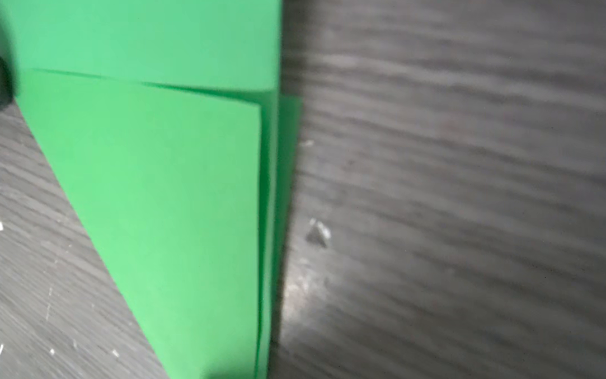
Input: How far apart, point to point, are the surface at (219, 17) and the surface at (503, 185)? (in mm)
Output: roughly 50 mm
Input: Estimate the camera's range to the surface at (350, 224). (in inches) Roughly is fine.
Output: roughly 3 in
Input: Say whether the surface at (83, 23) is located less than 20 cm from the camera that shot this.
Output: yes
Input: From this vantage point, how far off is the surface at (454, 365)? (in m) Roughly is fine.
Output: roughly 0.07 m
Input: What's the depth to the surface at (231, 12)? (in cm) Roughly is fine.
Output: roughly 6 cm
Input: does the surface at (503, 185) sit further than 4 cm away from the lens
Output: yes
